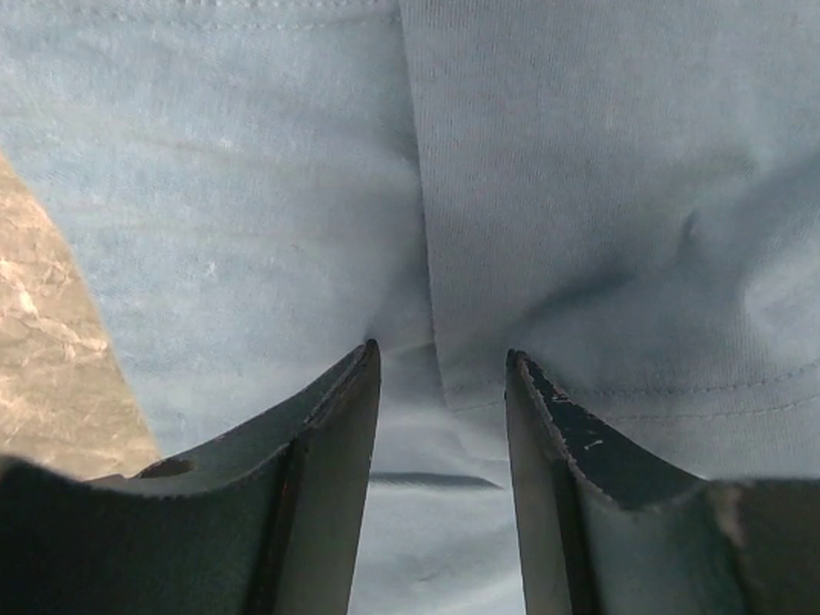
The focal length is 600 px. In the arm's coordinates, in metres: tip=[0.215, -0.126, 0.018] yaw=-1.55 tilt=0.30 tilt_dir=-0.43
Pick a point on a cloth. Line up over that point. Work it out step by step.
Cloth: pixel (642, 154)
Going straight down, the gripper lands at: (440, 352)
Error right in the image ≈ 0.042 m
Error up in the image ≈ 0.053 m
Image right, in the arm's axes = (cos(yaw), sin(yaw)) = (cos(-1.55), sin(-1.55)) = (0.021, -1.000)
Image up, in the arm's axes = (-sin(yaw), cos(yaw)) = (1.000, 0.021)
Move = error right · image right + error up · image up = 0.042 · (0.021, -1.000) + 0.053 · (1.000, 0.021) = (0.054, -0.041) m
Goal = tip + move = (0.215, -0.126) + (0.054, -0.041) = (0.269, -0.167) m
Distance to move = √(0.054² + (-0.041)²) = 0.068 m
Lined up before the move (within 0.02 m)? 0.068 ≥ 0.02, so no
